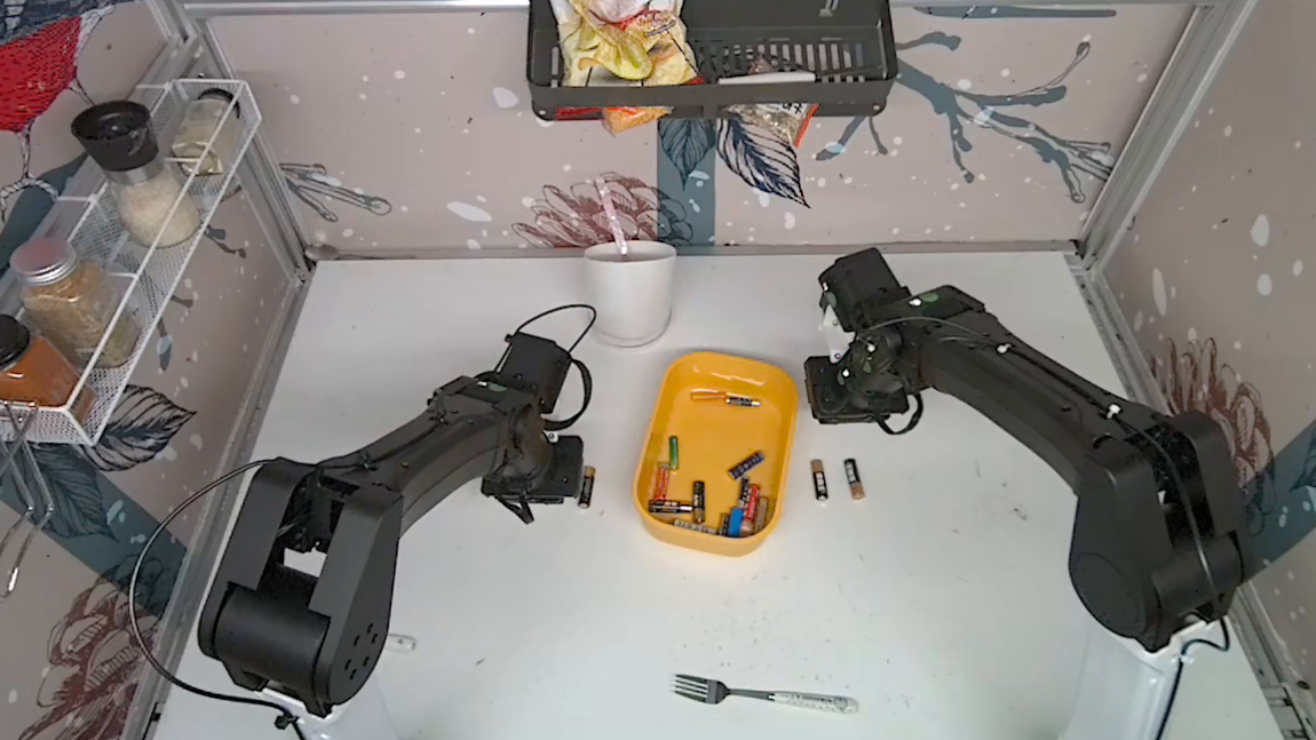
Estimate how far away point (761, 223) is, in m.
1.255
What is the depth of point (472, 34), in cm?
103.2
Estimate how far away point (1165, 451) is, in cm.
54.2
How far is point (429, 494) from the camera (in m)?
0.579
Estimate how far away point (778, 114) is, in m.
0.909
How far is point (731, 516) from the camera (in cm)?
95.0
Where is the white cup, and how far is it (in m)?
(627, 287), 1.041 m
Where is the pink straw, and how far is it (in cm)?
(605, 197), 109.4 cm
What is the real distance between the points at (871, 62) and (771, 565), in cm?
58.1
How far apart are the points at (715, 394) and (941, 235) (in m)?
0.473
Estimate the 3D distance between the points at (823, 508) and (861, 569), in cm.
8.0
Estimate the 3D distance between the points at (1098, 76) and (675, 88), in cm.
59.9
